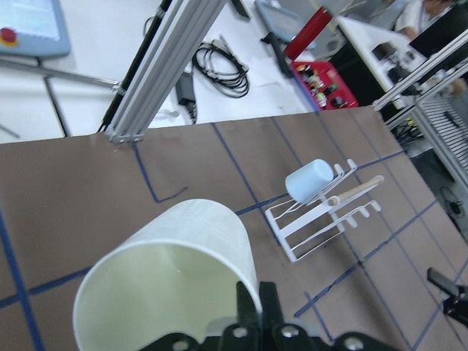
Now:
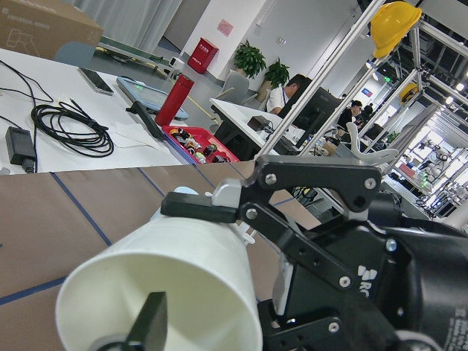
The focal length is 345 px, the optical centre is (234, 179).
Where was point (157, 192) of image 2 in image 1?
[286, 144]
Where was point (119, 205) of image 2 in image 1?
[258, 155]
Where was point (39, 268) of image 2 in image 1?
hidden
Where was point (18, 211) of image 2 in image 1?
[195, 159]
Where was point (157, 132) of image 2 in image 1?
[285, 67]
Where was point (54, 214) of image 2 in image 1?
[216, 162]
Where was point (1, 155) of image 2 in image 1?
[172, 97]
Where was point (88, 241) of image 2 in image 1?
[238, 187]
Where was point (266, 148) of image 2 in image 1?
[390, 96]
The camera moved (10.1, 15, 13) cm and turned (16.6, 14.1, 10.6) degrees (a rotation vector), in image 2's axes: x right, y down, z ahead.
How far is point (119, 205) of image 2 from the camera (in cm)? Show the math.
Same point in image 1: (258, 155)
Lens distortion: small
Corrected for the turn = (258, 155) rotated by (-16.6, -14.1, -10.6) degrees = (176, 261)
Shift in x = 176 - 119 = 57 px
Pixels from centre = 176 - 234 = -58 px
Depth = (focal length * move right - pixels from centre * move ahead) / shift = (345 * 10.1 - (-58) * 13) / 57 = (3484.5 - (-754)) / 57 = 4238.5 / 57 = 74.4 cm
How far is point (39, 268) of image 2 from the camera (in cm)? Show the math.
Same point in image 1: hidden, so can't triangulate
Depth by eye ~ 51.2 cm
